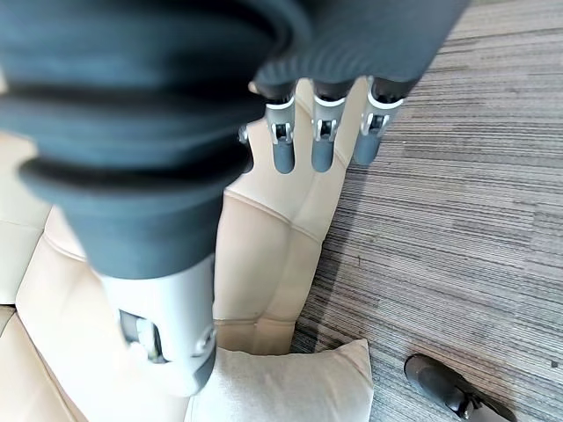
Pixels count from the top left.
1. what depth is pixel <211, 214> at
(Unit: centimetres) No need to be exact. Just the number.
6
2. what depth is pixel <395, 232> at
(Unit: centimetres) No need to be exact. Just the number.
69
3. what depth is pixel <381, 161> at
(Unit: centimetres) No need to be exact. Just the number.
75
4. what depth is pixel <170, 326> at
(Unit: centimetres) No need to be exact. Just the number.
7
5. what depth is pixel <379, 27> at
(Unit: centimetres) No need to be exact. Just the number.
6
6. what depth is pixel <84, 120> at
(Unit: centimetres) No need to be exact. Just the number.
4
